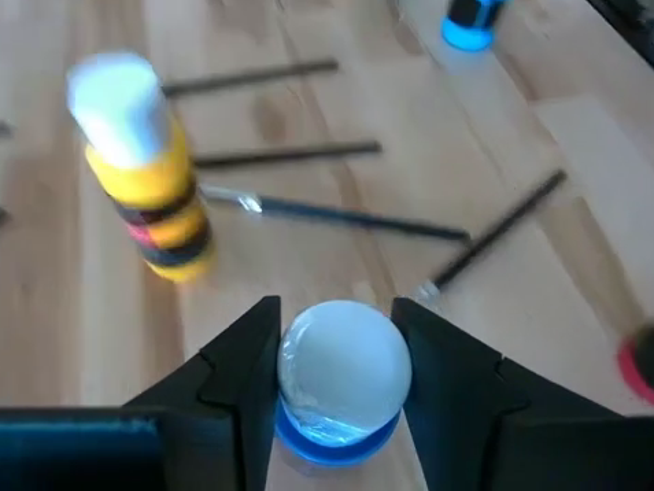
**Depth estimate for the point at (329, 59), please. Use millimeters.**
Around 287 mm.

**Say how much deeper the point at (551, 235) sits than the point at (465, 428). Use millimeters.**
Around 159 mm.

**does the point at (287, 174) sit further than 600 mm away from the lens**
No.

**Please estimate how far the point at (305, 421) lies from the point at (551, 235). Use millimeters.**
Around 188 mm.

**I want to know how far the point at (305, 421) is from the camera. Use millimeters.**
Around 85 mm.

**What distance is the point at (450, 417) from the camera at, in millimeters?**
Around 74 mm.

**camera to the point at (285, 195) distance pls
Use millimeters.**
Around 231 mm.

